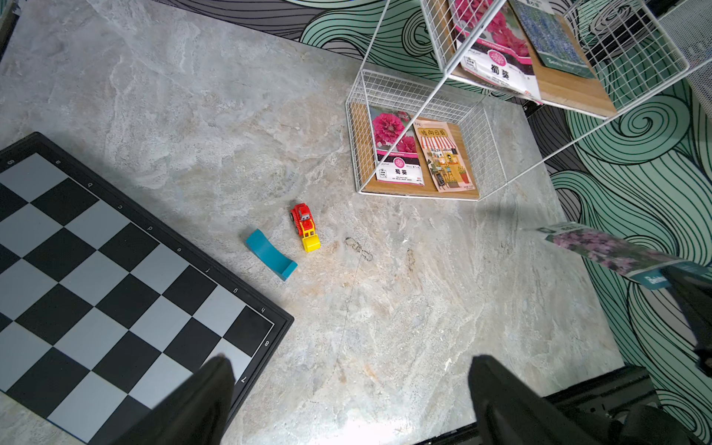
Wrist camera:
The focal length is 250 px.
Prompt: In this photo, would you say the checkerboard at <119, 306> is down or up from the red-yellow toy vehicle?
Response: down

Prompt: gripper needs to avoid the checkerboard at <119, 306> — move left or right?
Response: right

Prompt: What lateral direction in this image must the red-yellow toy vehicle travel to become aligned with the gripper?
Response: right

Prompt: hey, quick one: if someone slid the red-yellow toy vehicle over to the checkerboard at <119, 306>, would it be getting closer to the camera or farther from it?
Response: closer

